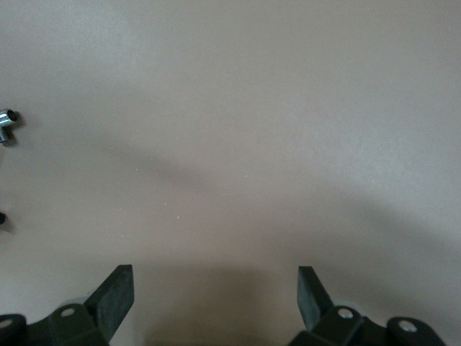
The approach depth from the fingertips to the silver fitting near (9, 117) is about 192mm.
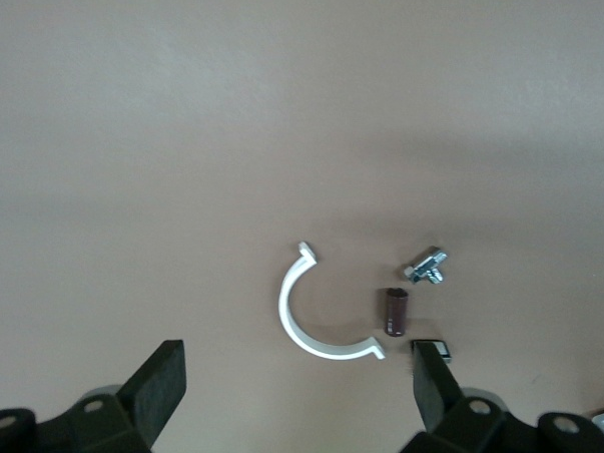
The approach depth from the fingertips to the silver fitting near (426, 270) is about 350mm.
